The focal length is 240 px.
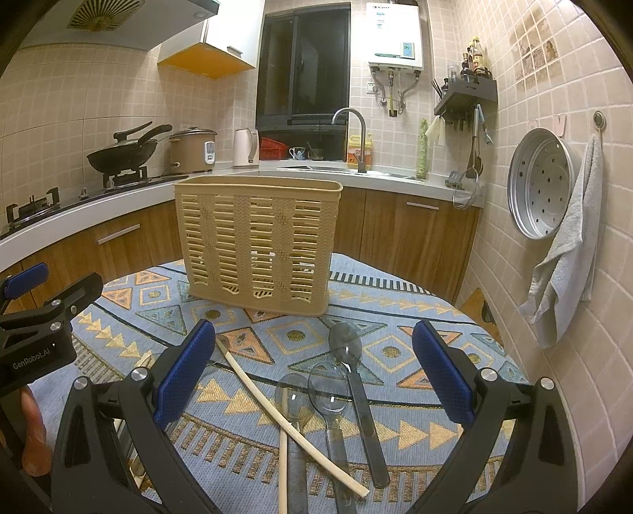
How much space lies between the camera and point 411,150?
137.7 cm

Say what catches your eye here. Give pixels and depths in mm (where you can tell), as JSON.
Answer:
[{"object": "beige slotted utensil basket", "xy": [259, 241], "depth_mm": 249}, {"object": "steamer tray", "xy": [540, 184]}, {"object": "patterned tablecloth", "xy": [396, 308], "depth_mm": 307}]

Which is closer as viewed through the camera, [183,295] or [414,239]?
[183,295]

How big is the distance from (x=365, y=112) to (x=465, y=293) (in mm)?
1244

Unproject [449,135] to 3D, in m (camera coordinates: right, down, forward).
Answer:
(0.771, -0.701, 1.123)

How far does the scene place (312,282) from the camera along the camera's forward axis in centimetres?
26.8

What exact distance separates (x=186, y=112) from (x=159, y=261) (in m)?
1.099

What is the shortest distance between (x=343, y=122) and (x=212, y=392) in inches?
66.21

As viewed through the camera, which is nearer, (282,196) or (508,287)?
(282,196)

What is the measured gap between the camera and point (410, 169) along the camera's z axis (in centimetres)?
142.4

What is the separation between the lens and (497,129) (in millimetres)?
644

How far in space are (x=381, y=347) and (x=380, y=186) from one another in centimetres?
86.6

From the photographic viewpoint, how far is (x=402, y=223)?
1.016 meters

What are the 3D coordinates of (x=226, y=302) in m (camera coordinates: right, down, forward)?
(-0.111, 0.056, 0.287)

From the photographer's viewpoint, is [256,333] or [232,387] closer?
[232,387]

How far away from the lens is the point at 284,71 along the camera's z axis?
1.459 metres

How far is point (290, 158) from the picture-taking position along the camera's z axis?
1678 mm

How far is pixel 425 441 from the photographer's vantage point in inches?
5.37
